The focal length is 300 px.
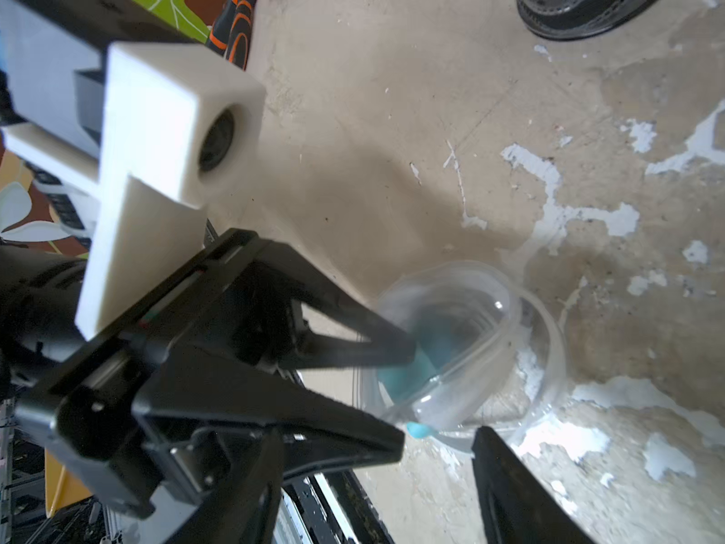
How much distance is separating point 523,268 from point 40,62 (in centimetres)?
18.3

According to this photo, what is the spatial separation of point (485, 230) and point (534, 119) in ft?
0.192

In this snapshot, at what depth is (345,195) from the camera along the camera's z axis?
0.249m

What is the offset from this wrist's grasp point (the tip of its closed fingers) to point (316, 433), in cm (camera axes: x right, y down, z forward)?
(-1.9, -0.3, 0.2)

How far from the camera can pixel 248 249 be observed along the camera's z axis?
0.476ft

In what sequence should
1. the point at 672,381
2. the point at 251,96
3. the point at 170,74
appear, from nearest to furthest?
the point at 170,74 → the point at 251,96 → the point at 672,381

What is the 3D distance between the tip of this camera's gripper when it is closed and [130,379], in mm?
82

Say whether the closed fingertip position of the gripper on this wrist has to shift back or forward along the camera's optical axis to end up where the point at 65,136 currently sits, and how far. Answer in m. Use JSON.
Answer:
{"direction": "back", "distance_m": 0.018}

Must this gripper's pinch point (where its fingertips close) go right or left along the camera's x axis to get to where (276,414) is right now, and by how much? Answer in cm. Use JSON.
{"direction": "left", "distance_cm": 3.1}

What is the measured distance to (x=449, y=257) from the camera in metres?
0.185

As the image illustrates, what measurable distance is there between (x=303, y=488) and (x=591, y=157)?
11.64 inches

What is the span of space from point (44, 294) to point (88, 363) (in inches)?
2.38

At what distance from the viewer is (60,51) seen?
68 mm

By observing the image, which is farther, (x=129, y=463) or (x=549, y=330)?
(x=549, y=330)

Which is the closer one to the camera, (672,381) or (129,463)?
(129,463)

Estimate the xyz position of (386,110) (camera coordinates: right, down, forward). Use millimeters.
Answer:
(18, -112, 225)

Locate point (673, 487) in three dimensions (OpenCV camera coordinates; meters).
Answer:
(0.123, 0.080, 0.116)

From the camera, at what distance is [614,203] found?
0.133 metres

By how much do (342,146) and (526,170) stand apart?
0.148 m

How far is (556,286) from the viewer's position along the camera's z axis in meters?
0.146

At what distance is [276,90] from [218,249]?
252 mm

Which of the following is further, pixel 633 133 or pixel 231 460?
pixel 633 133

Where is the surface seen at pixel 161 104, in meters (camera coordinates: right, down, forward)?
(-0.047, -0.036, 0.073)

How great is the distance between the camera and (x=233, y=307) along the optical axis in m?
0.130

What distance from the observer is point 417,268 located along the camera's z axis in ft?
0.653

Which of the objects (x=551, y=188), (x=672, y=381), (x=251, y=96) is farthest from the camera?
(x=551, y=188)

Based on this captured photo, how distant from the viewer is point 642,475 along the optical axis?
0.122 m
